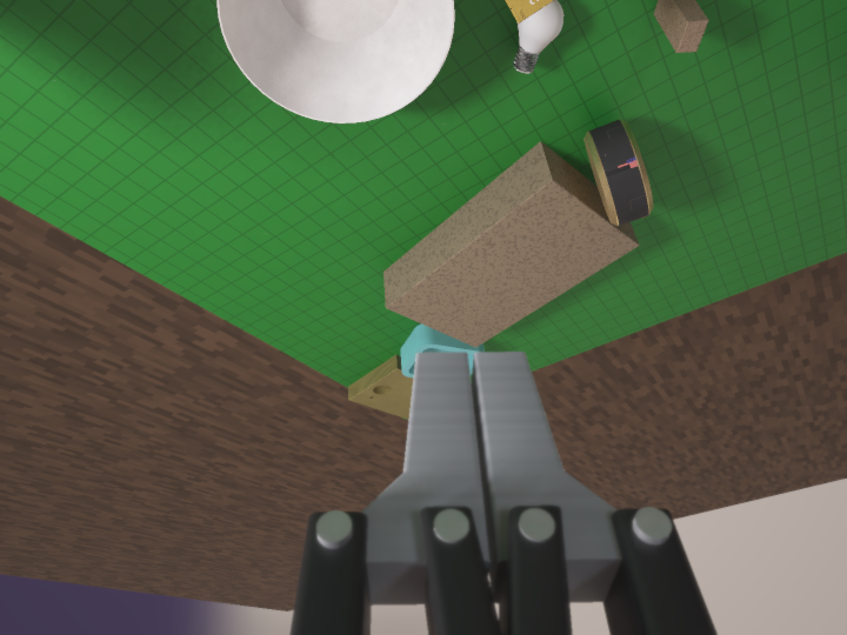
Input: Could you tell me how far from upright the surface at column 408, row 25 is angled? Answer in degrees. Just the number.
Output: 31
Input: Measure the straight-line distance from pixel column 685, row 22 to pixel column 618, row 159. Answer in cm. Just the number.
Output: 10.5
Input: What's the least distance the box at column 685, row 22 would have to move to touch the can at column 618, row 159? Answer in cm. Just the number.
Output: 7.2
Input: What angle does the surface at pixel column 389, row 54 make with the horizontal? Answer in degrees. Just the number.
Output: 59
